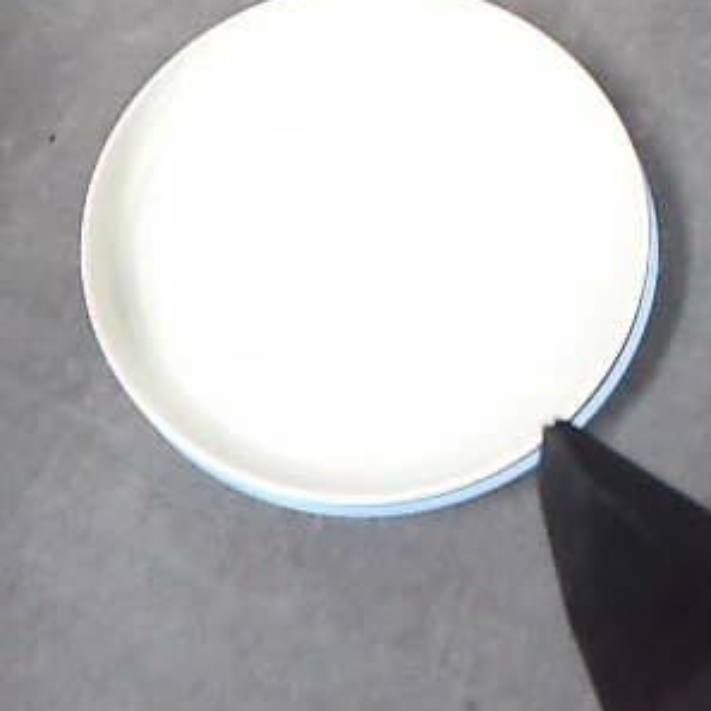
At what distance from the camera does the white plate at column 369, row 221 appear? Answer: 41.5 centimeters.
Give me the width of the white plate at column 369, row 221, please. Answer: 20.1 centimeters.
